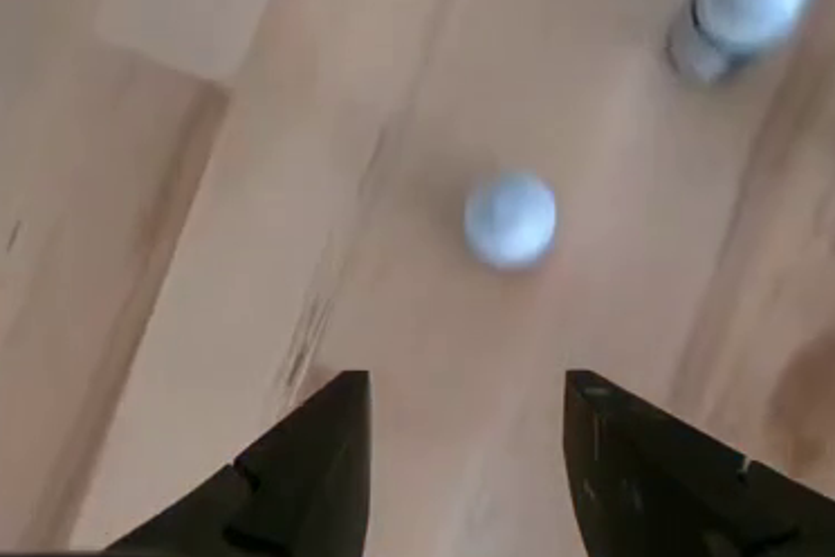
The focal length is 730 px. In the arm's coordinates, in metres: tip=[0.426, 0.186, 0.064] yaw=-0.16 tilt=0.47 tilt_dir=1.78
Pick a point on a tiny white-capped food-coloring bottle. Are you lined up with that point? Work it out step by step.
Tiny white-capped food-coloring bottle: pixel (510, 223)
Where the gripper would land: (498, 371)
Gap right in the image: about 0.004 m
Gap up in the image: about 0.029 m
Image right, in the arm's axes = (cos(yaw), sin(yaw)) = (cos(-0.16), sin(-0.16)) = (0.987, -0.159)
Image up, in the arm's axes = (-sin(yaw), cos(yaw)) = (0.159, 0.987)
Move = gap right * image right + gap up * image up = 0.004 * (0.987, -0.159) + 0.029 * (0.159, 0.987) = (0.009, 0.028) m
Target = tip + move = (0.426, 0.186) + (0.009, 0.028) = (0.435, 0.214) m
Length of the move = sqrt(0.009^2 + 0.028^2) = 0.029 m
Lined up (within 0.02 m)? 0.029 >= 0.02, so no
